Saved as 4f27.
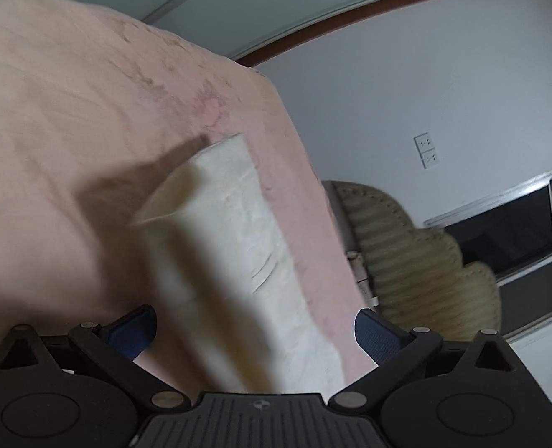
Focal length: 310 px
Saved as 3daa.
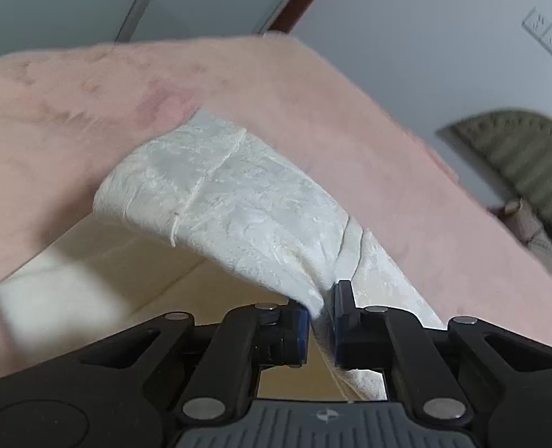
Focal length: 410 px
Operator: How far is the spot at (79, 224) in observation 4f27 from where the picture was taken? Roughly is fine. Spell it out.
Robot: thirteen centimetres
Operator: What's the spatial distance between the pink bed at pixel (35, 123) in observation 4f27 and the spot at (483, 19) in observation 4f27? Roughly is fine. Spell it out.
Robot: two hundred six centimetres
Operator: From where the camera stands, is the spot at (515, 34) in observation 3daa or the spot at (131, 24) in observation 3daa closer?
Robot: the spot at (131, 24) in observation 3daa
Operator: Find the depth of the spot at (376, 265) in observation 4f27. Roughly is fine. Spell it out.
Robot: one hundred seventy centimetres
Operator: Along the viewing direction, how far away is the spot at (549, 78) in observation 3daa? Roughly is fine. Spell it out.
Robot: one hundred twenty-six centimetres
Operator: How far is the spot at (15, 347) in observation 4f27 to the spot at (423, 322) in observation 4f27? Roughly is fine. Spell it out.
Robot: two hundred seven centimetres
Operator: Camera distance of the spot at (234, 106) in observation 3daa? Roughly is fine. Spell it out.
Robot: thirty-nine centimetres
